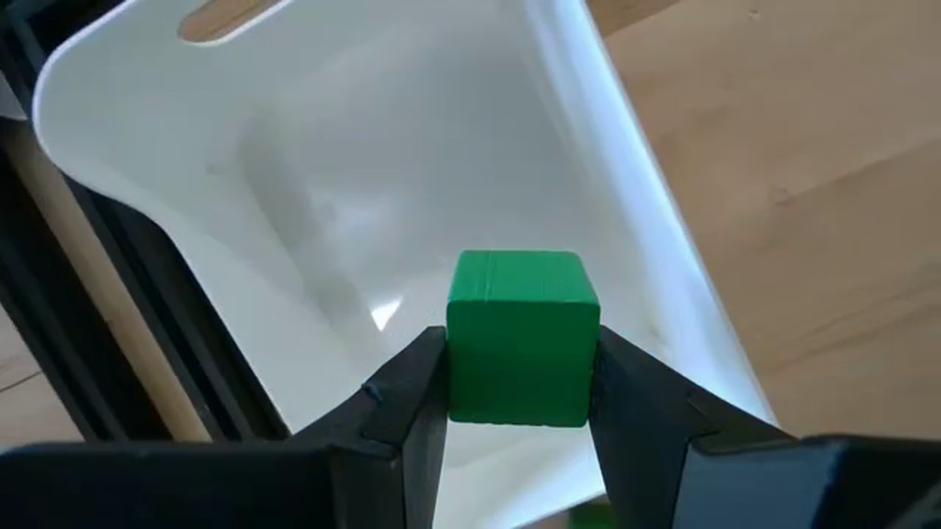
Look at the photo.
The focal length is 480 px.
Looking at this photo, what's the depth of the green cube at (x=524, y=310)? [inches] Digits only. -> 3.6
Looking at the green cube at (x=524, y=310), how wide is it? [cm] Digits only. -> 2.9
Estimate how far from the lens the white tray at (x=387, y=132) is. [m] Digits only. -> 0.194
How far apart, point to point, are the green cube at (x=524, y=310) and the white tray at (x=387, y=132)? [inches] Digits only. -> 5.1
